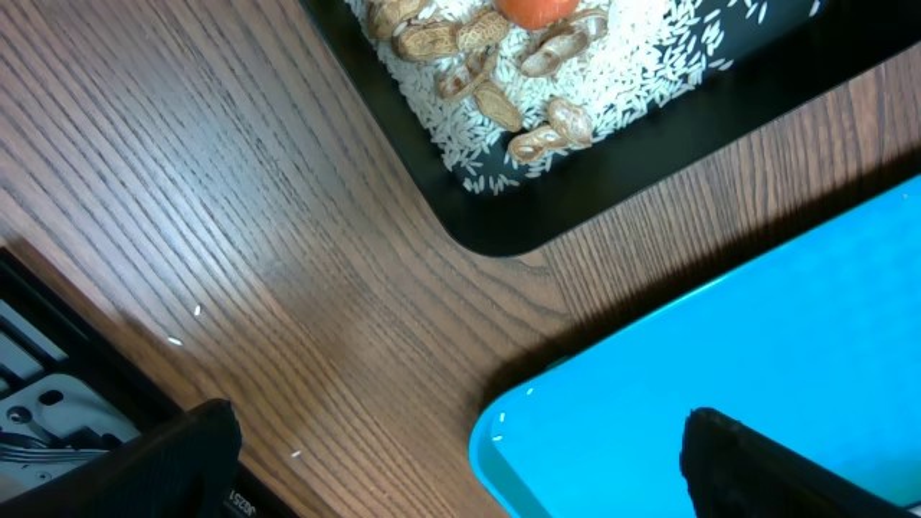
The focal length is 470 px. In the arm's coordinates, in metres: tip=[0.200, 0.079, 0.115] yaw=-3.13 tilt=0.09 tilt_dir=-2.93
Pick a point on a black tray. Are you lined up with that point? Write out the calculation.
Black tray: at (800, 56)
Where the gripper would land: (436, 219)
Error right in the image ≈ 0.135 m
Error up in the image ≈ 0.068 m
Image right, in the arm's axes = (cos(yaw), sin(yaw)) = (cos(-3.13), sin(-3.13)) = (-1.000, -0.012)
Image up, in the arm's axes = (-sin(yaw), cos(yaw)) = (0.012, -1.000)
Move = error right × image right + error up × image up = 0.135 × (-1.000, -0.012) + 0.068 × (0.012, -1.000) = (-0.134, -0.070) m
Target = tip + move = (0.200, 0.079) + (-0.134, -0.070) = (0.066, 0.009) m
Length of the move = √((-0.134)² + (-0.070)²) = 0.151 m
Lined up (within 0.02 m)? 0.151 ≥ 0.02, so no
